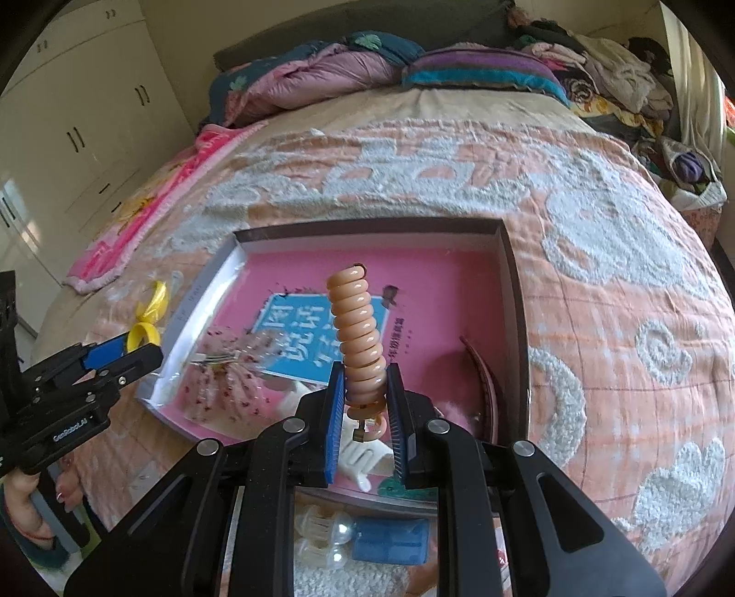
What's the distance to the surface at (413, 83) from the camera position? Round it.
About 79cm.
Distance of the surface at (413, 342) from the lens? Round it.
The camera is 21cm from the surface at (413, 342).
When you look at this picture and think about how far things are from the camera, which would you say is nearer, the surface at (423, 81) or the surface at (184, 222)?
Going with the surface at (184, 222).
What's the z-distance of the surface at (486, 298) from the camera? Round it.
That's 22cm.
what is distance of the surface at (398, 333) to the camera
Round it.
I'd estimate 22cm.
